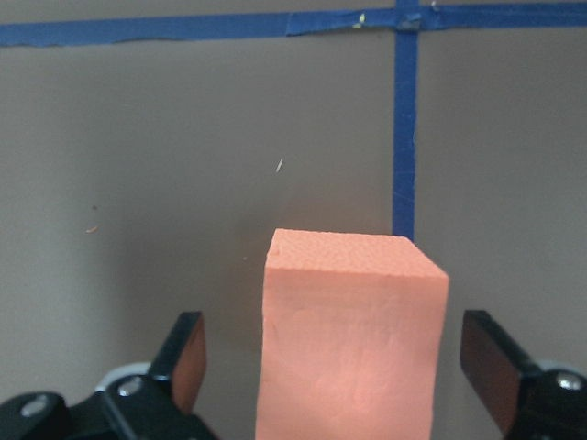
**Can you tell me the distance from the gripper's fingers to the orange block? Answer in a sentence.**
Measured from the fingertips, the orange block is 2.6cm away.

